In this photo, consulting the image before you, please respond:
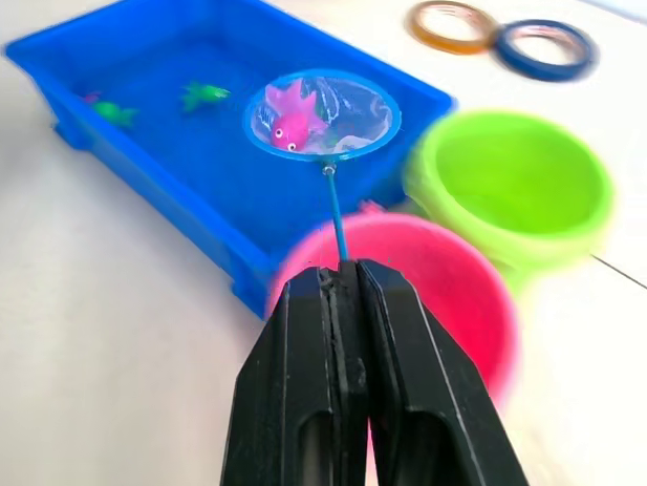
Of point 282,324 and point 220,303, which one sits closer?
point 282,324

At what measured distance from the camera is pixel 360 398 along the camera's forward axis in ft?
0.20

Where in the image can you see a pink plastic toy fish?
[294, 117]

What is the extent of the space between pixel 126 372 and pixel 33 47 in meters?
0.26

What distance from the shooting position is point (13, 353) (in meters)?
0.25

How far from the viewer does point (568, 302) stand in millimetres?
283

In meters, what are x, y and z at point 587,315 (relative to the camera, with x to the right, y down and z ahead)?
(0.181, 0.049, 0.279)

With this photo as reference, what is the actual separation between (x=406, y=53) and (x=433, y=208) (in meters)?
0.32

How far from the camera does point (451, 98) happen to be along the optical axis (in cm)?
30.2

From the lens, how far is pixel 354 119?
203mm

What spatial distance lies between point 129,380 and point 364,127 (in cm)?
20.0

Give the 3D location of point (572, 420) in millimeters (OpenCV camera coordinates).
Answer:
(147, 105, 241)

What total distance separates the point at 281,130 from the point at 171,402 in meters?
0.17

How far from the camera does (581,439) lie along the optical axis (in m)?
0.23

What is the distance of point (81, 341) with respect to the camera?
0.841 feet

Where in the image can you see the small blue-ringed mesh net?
[323,114]

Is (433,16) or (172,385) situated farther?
(433,16)

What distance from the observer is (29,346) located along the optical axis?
25.4 centimetres

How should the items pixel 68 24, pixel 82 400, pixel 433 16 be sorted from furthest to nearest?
pixel 433 16, pixel 68 24, pixel 82 400
